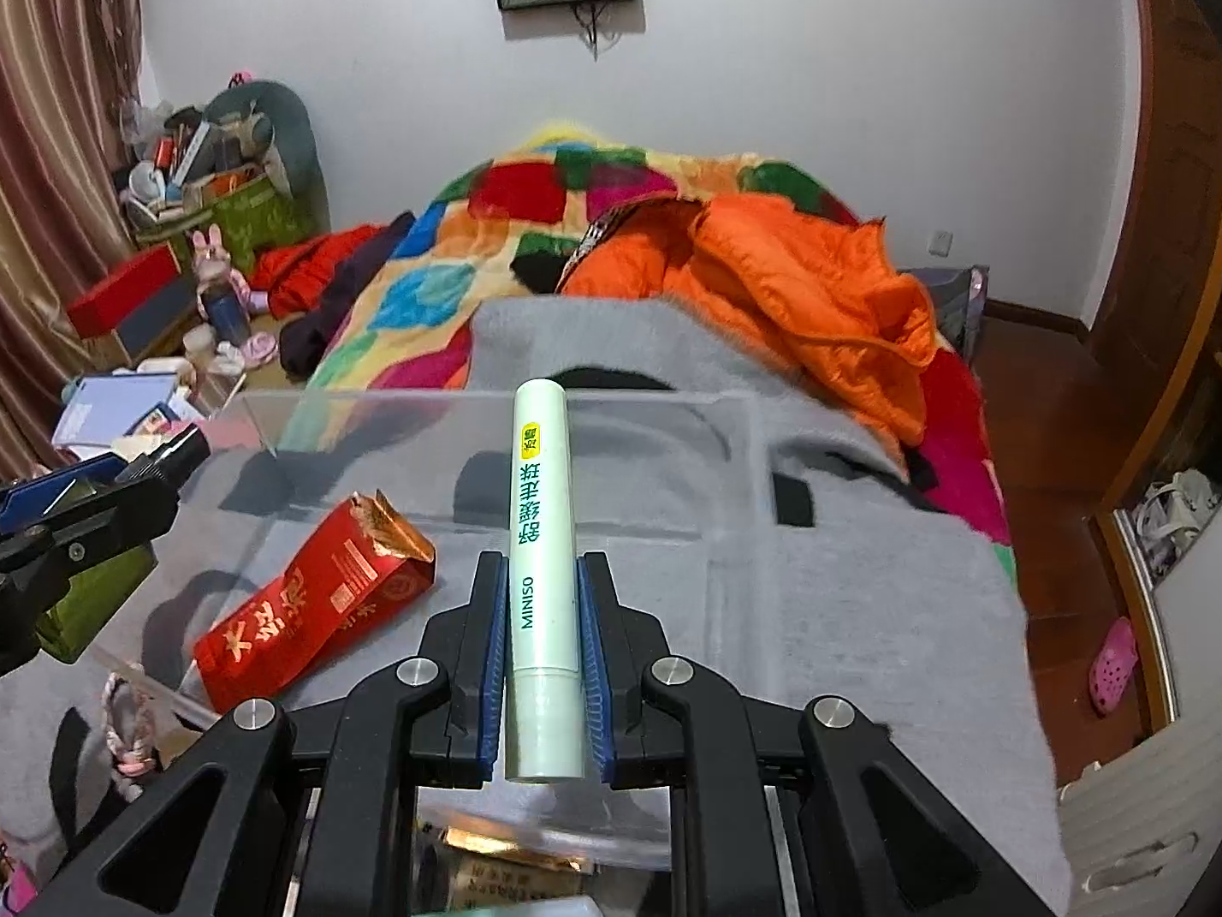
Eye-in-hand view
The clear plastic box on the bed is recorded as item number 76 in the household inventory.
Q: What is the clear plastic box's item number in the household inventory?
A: The clear plastic box is item number 76.
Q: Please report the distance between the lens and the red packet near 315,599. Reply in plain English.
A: Seen from the camera, the red packet near 315,599 lies at a depth of 21.5 cm.
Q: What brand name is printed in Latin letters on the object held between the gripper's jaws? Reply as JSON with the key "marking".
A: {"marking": "MINISO"}
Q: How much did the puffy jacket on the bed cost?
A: The photo doesn't show what the jacket cost, so I can't tell.
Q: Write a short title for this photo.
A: Robot gripper at work in a cluttered bedroom
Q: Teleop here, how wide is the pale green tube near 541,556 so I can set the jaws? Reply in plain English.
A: The estimated width of the pale green tube near 541,556 is 1.4 cm.
